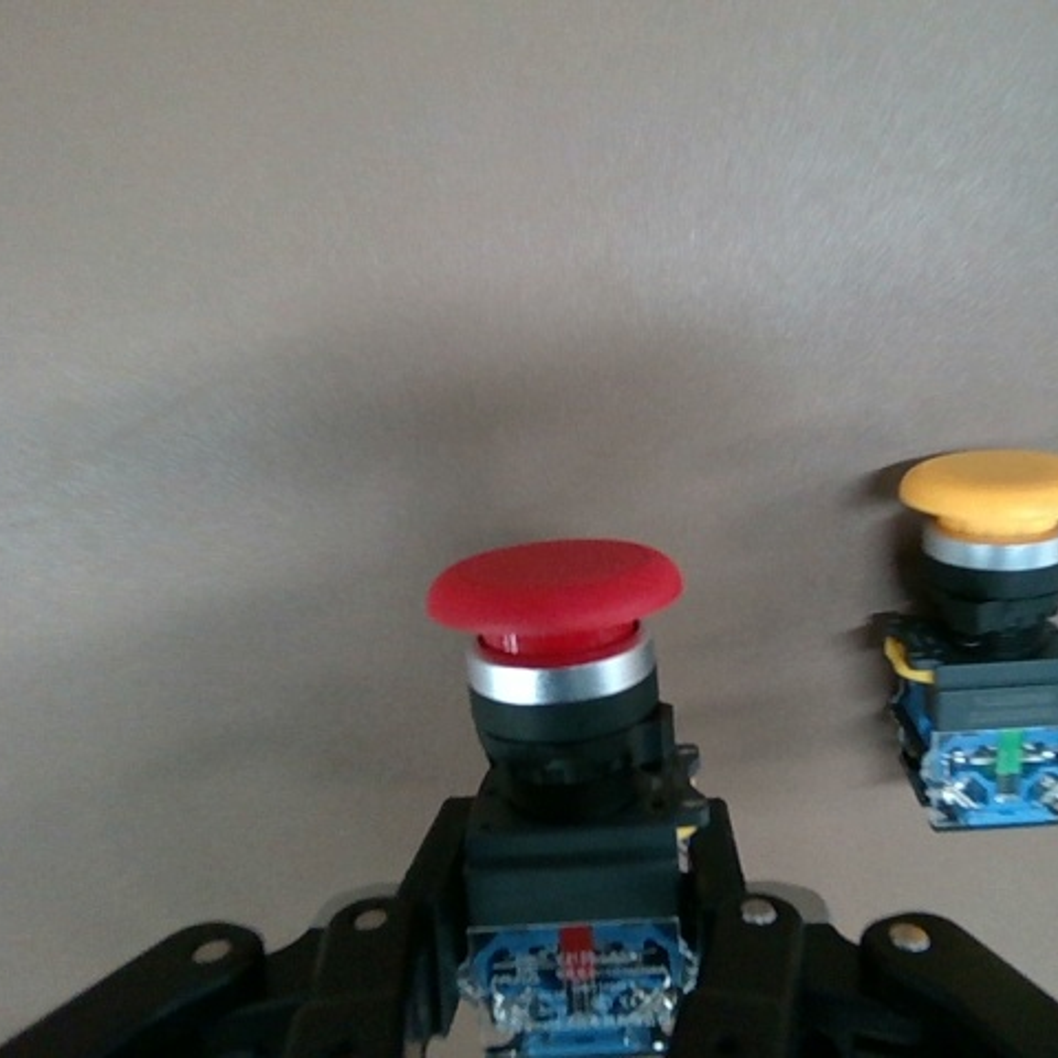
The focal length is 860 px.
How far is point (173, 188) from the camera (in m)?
0.179
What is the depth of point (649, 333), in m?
0.185
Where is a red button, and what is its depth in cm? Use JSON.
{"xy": [554, 600], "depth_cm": 12.1}
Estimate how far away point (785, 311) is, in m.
0.184
